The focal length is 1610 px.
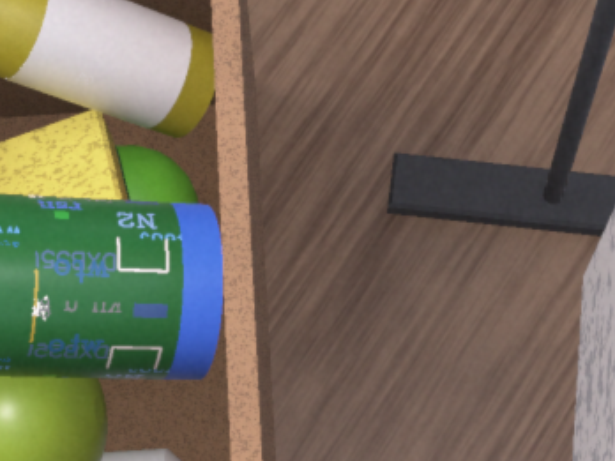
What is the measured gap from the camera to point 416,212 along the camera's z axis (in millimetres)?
795

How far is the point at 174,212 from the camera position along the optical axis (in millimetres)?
608

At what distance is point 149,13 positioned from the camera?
0.69 metres

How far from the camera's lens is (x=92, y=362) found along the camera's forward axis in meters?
0.59

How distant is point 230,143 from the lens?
0.57 metres

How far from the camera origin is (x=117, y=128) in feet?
2.69

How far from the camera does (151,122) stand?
0.70m

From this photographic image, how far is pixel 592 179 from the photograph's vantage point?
2.606ft

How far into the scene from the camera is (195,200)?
733 millimetres
